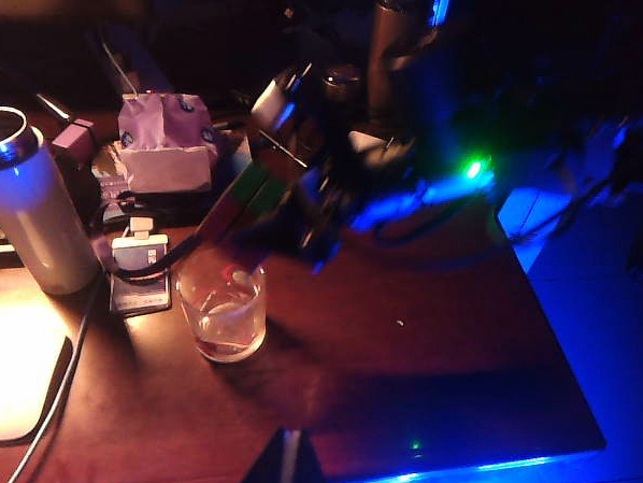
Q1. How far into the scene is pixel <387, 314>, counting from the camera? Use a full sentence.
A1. In this image, the depth of pixel <387, 314> is roughly 545 mm.

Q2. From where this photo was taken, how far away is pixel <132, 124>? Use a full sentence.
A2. The camera is separated from pixel <132, 124> by 612 mm.

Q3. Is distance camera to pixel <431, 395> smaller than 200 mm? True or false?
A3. False.

